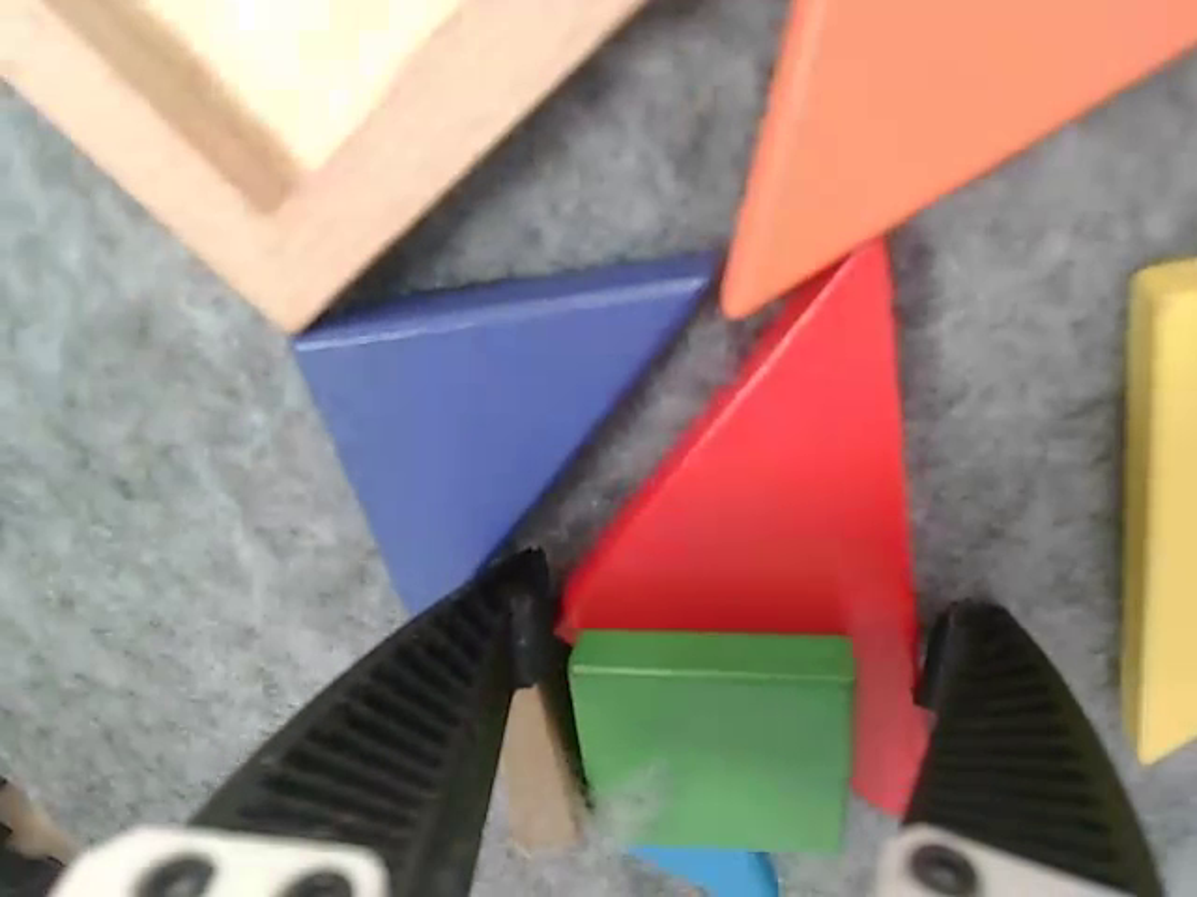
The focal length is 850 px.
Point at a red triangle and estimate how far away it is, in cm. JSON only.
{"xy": [786, 486], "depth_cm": 10.2}
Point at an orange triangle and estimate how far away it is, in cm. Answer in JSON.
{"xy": [937, 92], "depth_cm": 7.5}
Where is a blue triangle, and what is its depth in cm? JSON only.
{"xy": [479, 402], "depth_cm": 10.2}
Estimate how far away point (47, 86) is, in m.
0.087
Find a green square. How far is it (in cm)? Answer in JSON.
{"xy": [709, 739], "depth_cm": 11.6}
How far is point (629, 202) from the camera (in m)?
0.096
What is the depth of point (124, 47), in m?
0.088
